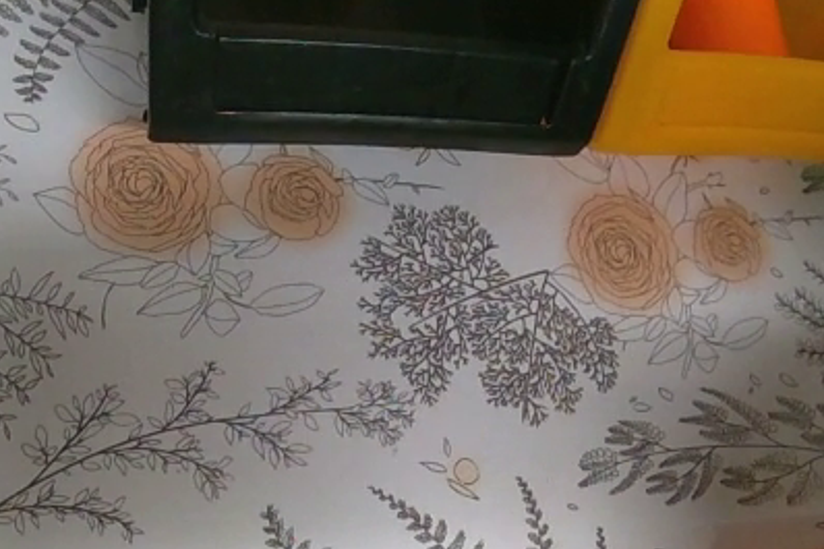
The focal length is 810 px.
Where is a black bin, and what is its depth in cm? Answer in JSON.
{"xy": [266, 69], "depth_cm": 19.0}
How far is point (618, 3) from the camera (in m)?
0.197
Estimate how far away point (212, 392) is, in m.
0.209
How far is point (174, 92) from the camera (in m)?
0.186
